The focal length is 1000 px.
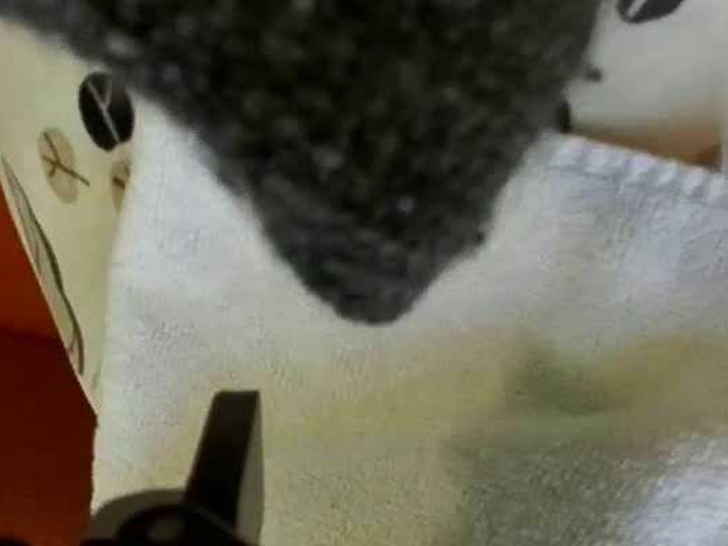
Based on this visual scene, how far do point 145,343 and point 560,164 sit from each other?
113mm

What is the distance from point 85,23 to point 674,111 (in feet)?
0.574

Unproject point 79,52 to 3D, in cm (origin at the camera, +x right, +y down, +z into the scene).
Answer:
(-2.6, -2.0, 9.1)

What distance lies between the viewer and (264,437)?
252 millimetres

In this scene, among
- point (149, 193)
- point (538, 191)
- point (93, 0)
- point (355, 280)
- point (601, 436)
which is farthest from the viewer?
point (149, 193)

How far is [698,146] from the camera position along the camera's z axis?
9.44 inches

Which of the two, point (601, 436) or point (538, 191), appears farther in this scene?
point (538, 191)

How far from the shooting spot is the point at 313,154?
0.300ft

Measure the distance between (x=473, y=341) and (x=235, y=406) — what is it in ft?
0.314

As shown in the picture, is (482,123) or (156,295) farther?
(156,295)

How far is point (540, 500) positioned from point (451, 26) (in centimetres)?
12.6

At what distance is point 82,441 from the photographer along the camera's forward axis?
0.546m

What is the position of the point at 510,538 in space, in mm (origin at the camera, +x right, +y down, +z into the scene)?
(29, 53, 199)

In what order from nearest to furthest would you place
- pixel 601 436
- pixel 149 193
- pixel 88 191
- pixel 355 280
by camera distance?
pixel 355 280, pixel 601 436, pixel 149 193, pixel 88 191

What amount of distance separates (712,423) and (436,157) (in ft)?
0.403

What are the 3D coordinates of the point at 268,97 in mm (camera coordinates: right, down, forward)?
(-8, -15, 88)

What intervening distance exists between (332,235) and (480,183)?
17mm

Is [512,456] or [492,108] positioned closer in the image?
[492,108]

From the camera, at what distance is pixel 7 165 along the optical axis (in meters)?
0.324

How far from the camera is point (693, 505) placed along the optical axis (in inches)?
7.43

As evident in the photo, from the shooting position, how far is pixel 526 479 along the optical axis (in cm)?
20.1

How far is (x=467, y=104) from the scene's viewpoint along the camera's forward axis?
9.8cm

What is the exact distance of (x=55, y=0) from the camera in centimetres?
8.8
